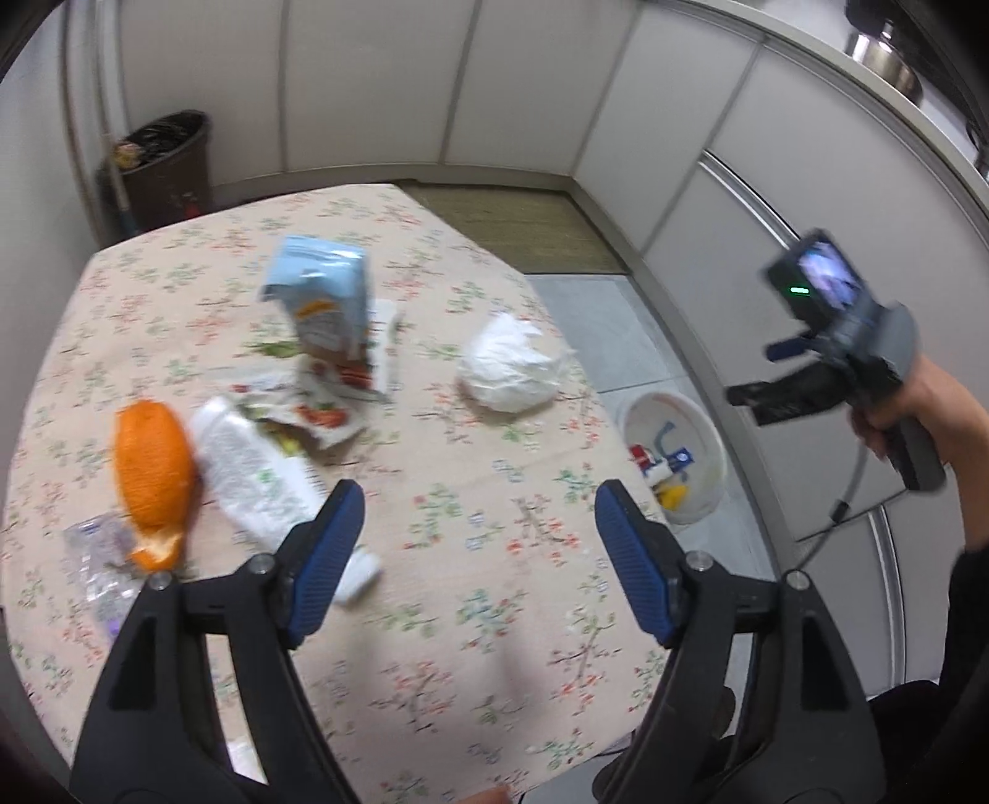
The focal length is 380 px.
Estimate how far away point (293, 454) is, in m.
0.221
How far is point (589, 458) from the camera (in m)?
0.300
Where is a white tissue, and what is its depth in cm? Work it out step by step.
Position in the image: (502, 372)
Edge pixels: (474, 339), (551, 398)
Size in pixels = √((551 - 474)² + (398 - 339)²) = 97 px
Physical size ≈ 7.5 cm
Distance = focal length × physical size / size in pixels = 380 × 7.5 / 97 = 29.4 cm
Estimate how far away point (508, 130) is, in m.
0.811
